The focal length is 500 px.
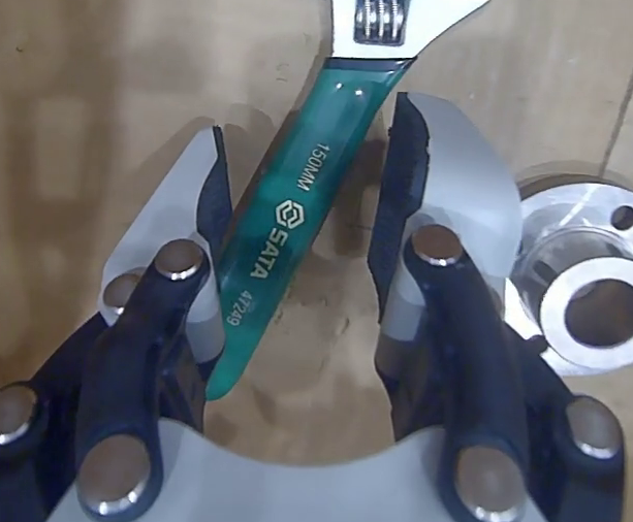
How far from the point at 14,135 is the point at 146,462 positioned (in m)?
0.11

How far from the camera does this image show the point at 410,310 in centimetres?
8.6

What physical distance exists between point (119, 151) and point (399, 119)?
0.08 meters

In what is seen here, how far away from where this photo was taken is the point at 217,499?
63 mm

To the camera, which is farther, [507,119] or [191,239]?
[507,119]

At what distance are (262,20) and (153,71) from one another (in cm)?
3.2

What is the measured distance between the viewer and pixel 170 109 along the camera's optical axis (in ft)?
0.41

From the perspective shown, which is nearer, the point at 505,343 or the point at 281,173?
the point at 505,343

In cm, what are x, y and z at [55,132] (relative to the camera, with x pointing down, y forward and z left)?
(-3.4, 13.0, 7.2)

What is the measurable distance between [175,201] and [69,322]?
0.08 metres

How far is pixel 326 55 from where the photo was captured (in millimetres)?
117

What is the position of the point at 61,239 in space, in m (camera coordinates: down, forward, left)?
(-0.006, 0.144, 0.074)

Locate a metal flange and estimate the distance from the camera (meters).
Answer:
(600, 273), 0.114 meters

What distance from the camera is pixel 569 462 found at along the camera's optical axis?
0.231 feet

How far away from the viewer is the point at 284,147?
0.12 metres

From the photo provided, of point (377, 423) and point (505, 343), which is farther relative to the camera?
point (377, 423)

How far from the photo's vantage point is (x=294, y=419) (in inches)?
6.51

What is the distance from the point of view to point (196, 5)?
11.3 centimetres
